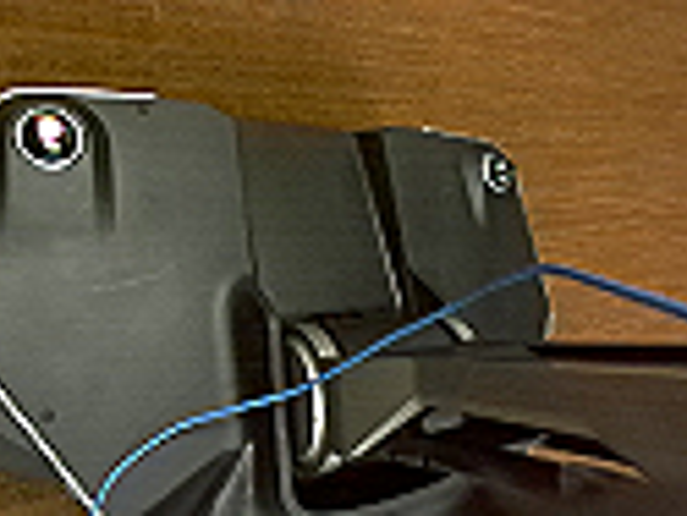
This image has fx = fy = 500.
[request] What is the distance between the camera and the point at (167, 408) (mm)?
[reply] roughly 416 millimetres
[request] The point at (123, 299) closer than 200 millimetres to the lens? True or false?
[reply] false
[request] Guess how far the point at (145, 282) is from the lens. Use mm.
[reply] roughly 434 millimetres
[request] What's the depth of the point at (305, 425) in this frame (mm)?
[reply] roughly 394 millimetres
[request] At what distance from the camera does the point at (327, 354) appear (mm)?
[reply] roughly 403 millimetres
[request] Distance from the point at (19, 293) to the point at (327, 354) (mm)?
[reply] roughly 250 millimetres
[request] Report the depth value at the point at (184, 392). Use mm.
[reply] roughly 424 millimetres
